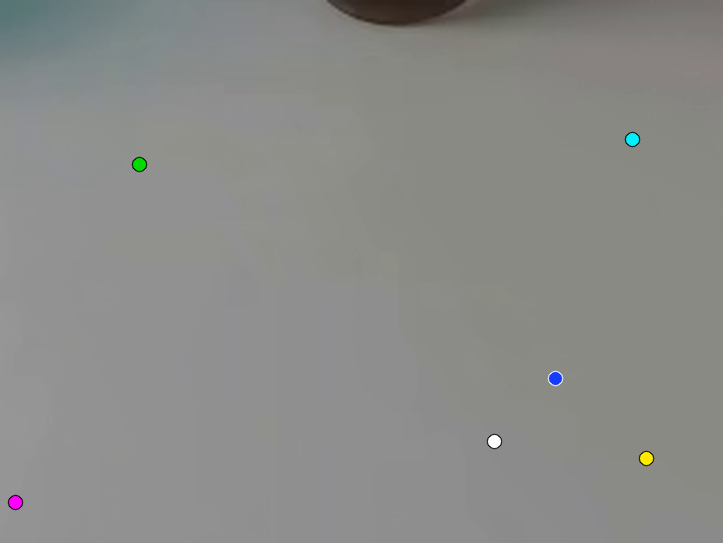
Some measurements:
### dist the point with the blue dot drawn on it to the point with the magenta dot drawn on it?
~12.5 centimeters

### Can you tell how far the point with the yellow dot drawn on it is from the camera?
~37.5 centimeters

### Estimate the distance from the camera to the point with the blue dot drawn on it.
~39.3 centimeters

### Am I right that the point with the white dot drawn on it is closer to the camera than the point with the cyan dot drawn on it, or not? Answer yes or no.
Yes

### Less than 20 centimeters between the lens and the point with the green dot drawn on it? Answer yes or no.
No

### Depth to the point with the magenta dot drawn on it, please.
~37.6 centimeters

